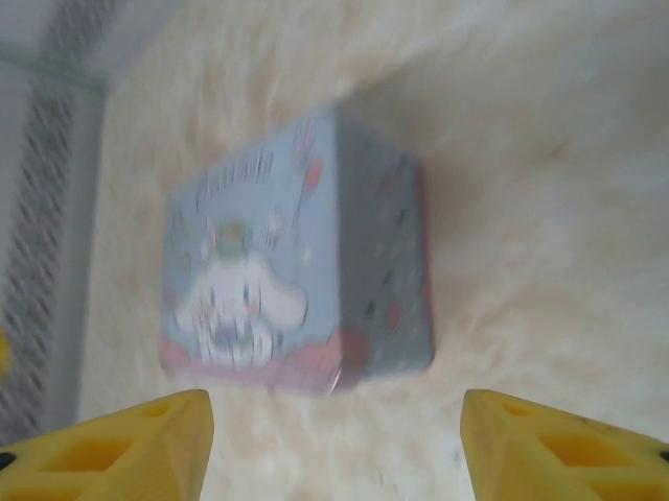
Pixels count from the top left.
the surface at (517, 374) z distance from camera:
19cm
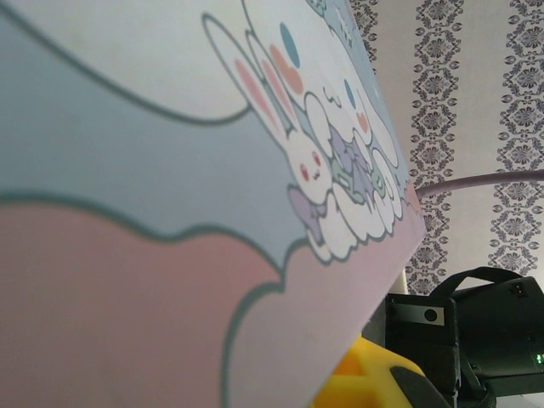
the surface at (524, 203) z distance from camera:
55cm
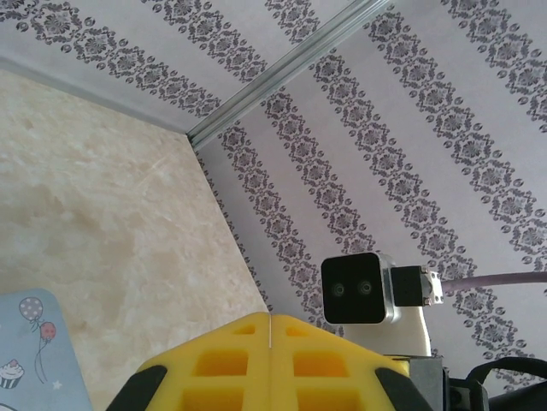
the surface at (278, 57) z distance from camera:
73cm
